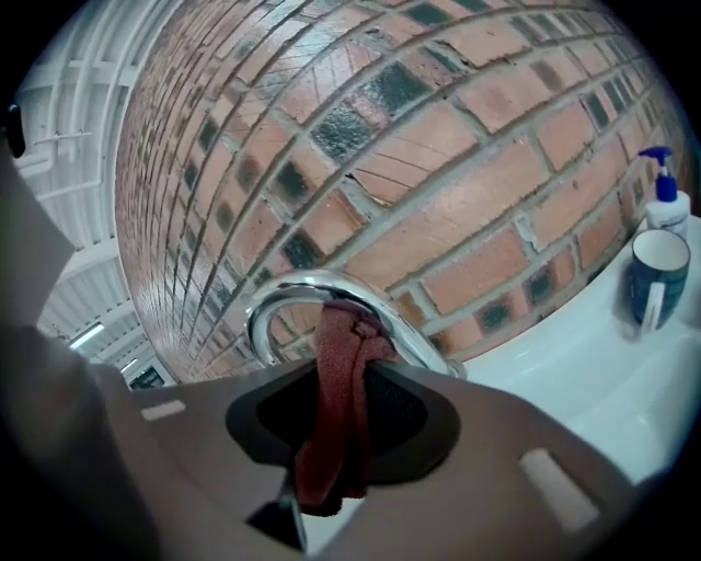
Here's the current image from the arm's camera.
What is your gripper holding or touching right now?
A dark red cloth.
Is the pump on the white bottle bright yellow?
No, it's blue.
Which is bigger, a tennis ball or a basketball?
A basketball is bigger than a tennis ball.
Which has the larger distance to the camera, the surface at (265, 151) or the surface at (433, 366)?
surface at (265, 151)
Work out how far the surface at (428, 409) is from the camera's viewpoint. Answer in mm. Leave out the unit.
47
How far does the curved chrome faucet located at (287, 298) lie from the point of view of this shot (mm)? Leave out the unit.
102
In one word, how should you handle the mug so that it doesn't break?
Gently
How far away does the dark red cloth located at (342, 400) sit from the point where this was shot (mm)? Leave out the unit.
82
